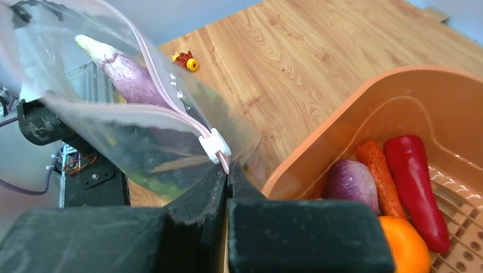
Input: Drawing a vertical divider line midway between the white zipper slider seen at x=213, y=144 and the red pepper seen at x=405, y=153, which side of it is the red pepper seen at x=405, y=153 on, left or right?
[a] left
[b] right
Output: b
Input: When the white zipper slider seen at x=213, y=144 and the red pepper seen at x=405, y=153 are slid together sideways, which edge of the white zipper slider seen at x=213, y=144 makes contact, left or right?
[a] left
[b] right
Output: b
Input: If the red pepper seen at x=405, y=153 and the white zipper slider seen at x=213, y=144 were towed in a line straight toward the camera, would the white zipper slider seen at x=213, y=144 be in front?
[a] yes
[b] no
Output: a
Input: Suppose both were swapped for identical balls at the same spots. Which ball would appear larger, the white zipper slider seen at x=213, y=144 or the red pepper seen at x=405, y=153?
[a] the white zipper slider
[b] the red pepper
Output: a
